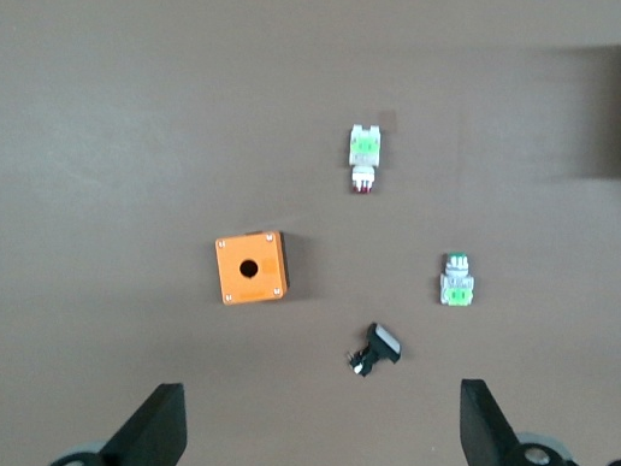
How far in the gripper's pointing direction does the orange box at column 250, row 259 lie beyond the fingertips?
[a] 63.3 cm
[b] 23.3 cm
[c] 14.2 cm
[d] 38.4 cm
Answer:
d
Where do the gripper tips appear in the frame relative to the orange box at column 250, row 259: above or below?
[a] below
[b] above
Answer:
a
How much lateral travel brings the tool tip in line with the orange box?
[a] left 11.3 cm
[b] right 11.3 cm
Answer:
a
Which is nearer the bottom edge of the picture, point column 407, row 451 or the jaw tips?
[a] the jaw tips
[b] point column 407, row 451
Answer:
b
